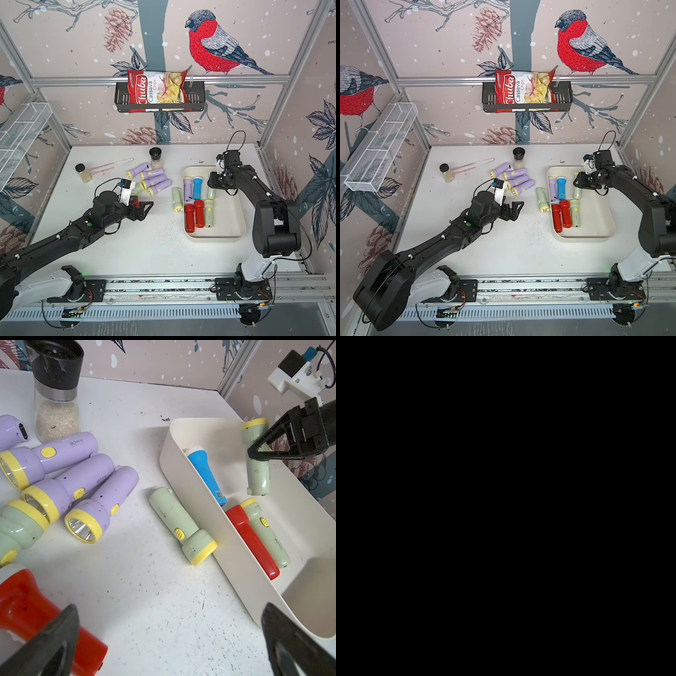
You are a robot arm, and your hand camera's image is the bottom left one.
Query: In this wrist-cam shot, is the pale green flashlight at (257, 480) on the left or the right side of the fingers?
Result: The pale green flashlight at (257, 480)? right.
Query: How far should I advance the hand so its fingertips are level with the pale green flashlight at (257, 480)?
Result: The pale green flashlight at (257, 480) is 9.7 in ahead.
